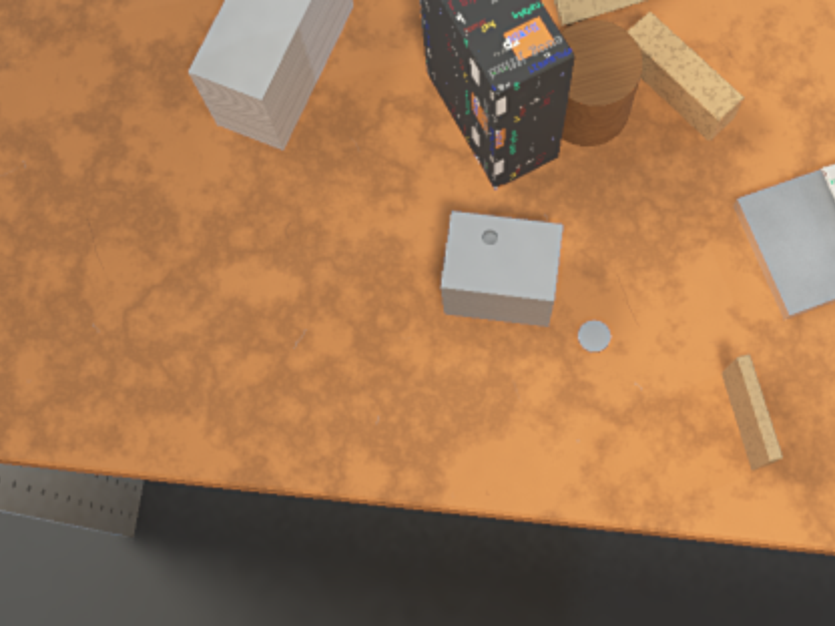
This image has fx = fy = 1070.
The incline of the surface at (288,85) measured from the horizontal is 90°.
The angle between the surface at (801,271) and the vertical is 90°.
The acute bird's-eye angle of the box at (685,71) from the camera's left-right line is 48°.
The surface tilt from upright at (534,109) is 0°.
